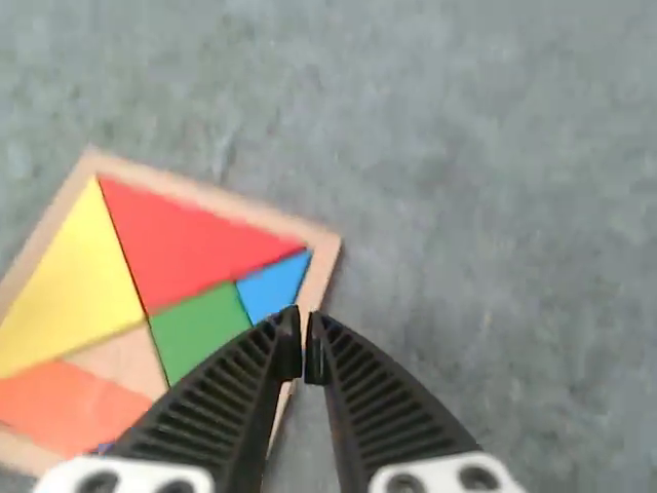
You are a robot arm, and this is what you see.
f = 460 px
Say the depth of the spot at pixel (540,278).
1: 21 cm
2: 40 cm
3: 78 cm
1
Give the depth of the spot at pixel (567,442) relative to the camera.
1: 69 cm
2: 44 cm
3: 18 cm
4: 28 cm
3
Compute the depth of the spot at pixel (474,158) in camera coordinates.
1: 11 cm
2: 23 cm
2
